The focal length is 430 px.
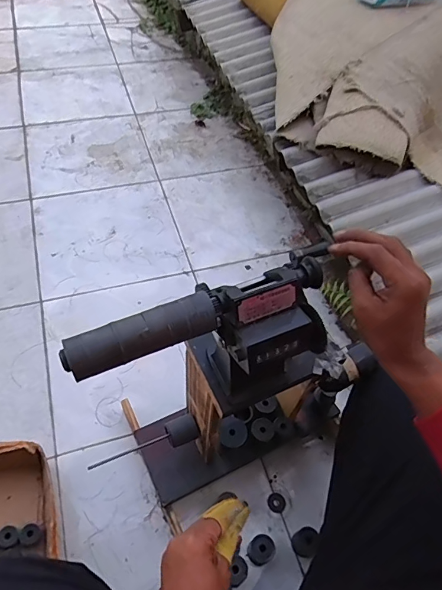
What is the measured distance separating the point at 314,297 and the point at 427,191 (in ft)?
1.27

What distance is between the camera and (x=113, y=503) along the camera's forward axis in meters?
0.83

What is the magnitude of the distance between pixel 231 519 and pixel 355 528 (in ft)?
0.61

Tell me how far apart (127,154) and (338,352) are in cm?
114.9

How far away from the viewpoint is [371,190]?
110.1cm

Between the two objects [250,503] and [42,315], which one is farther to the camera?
[42,315]

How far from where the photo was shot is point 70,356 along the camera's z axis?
0.38 meters

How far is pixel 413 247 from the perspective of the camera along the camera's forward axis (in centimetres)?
105.3

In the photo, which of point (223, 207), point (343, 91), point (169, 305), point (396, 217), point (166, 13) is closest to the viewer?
point (169, 305)

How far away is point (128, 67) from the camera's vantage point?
6.024ft

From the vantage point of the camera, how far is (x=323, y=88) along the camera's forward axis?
1216 mm

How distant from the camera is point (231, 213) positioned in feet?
4.38

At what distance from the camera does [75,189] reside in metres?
1.35

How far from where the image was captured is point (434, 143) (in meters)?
1.14

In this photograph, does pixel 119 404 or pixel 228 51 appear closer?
pixel 119 404

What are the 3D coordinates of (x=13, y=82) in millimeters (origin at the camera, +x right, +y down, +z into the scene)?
(-818, -839, 1679)

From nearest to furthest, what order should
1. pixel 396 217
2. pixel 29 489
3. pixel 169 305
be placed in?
pixel 169 305 → pixel 29 489 → pixel 396 217

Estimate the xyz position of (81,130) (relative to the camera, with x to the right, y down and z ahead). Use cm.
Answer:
(-50.6, -59.4, 154.0)

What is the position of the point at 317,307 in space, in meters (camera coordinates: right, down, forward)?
(0.256, 0.034, 1.134)

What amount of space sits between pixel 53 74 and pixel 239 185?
3.185ft

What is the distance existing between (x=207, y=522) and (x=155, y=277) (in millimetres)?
762

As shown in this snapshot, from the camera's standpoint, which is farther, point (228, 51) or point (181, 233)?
point (228, 51)

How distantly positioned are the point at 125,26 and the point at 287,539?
7.372 ft
